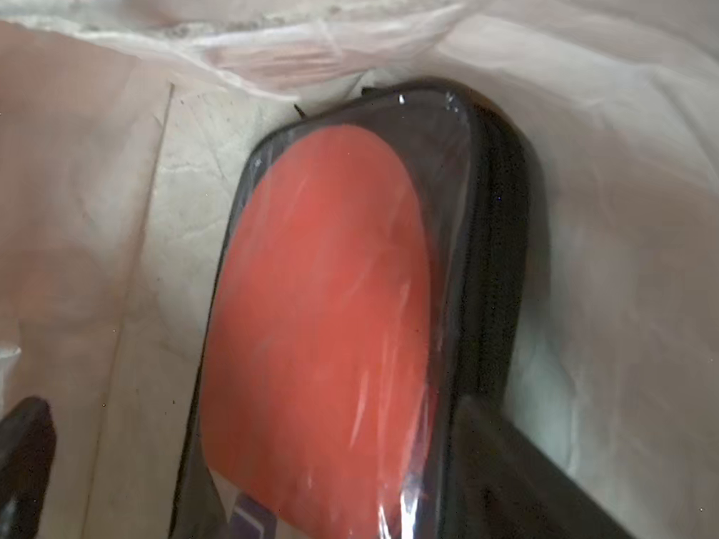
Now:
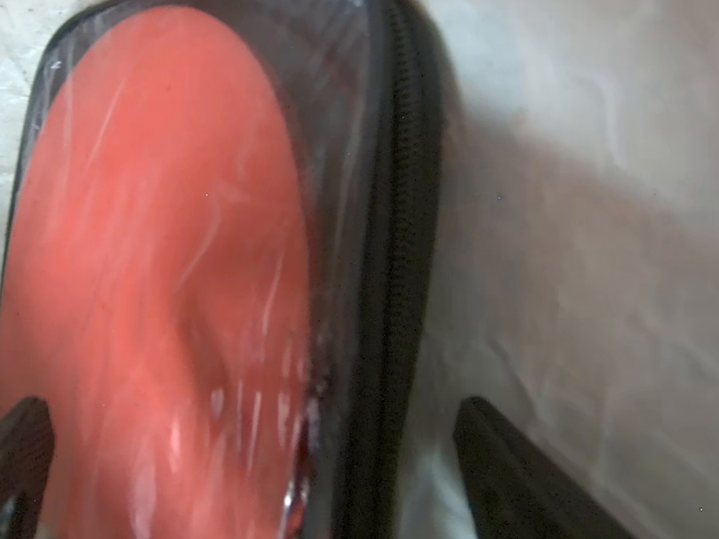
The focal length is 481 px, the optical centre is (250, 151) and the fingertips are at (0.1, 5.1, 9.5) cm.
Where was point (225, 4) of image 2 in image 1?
[380, 124]
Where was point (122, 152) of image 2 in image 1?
[306, 218]
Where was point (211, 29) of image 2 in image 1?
[371, 140]
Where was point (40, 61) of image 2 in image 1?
[246, 156]
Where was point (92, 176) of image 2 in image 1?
[284, 233]
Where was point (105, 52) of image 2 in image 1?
[296, 153]
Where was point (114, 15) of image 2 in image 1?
[303, 129]
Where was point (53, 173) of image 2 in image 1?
[256, 230]
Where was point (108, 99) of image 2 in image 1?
[298, 183]
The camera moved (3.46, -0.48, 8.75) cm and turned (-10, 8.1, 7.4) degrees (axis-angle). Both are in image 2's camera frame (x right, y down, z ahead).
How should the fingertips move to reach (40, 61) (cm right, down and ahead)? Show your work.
Match in image 1: (246, 156)
Lens distortion: small
Without the rotation = (246, 156) rotated by (10, -8.1, -7.4) degrees = (172, 76)
Shift in x = 172 - 40 = 132 px
Pixels from centre = 172 - 250 = -78 px
Depth = (focal length * move right - pixels from centre * move ahead) / shift = (481 * 3.46 - (-78) * 8.75) / 132 = (1664.26 - (-682.5)) / 132 = 2346.76 / 132 = 17.8 cm
Right of the camera ≈ -7.7 cm
Down from the camera ≈ -3.1 cm
Offset = (right, down, depth) - fingertips = (-7.7, -3.1, 17.8) - (0.1, 5.1, 9.5) = (-7.8, -8.2, 8.3) cm
Between the fingers? no
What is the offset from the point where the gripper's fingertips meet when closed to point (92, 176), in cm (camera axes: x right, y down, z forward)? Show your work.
Match in image 1: (284, 233)
Lens distortion: small
Without the rotation = (284, 233) rotated by (10, -8.1, -7.4) degrees = (221, 148)
Shift in x = 221 - 92 = 129 px
Pixels from centre = 221 - 250 = -29 px
Depth = (focal length * move right - pixels from centre * move ahead) / shift = (481 * 3.46 - (-29) * 8.75) / 129 = (1664.26 - (-253.75)) / 129 = 1918.01 / 129 = 14.9 cm
Right of the camera = (x - centre x) * depth / focal length = (92 - 250) * 14.9 / 481 = -4.9 cm
Down from the camera = (y - centre y) * depth / focal length = (176 - 151) * 14.9 / 481 = 0.8 cm
Offset = (right, down, depth) - fingertips = (-4.9, 0.8, 14.9) - (0.1, 5.1, 9.5) = (-5.0, -4.3, 5.4) cm
Between the fingers? no
